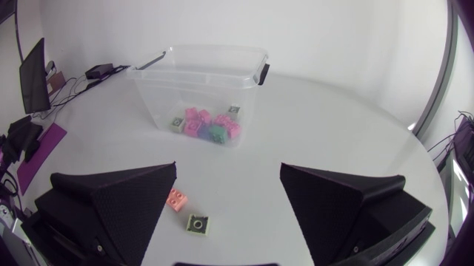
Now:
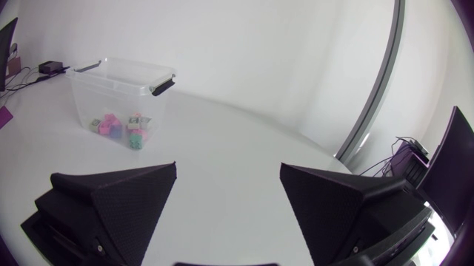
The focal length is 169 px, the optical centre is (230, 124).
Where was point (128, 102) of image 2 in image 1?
[227, 96]
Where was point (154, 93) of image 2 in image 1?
[260, 82]
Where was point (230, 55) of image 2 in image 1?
[305, 26]
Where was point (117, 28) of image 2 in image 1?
[167, 17]
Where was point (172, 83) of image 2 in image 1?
[268, 65]
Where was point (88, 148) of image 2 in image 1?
[173, 152]
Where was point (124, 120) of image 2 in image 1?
[219, 117]
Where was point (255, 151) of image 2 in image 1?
[352, 130]
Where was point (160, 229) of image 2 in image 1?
[280, 236]
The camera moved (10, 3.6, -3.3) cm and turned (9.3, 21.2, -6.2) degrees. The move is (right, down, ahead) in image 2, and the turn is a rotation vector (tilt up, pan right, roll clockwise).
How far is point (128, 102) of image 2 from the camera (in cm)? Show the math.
Match in image 1: (227, 96)
Lens distortion: too large to triangulate
Depth ≈ 28.7 cm
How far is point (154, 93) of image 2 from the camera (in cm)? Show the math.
Match in image 1: (260, 82)
Lens distortion: too large to triangulate
Depth ≈ 30.3 cm
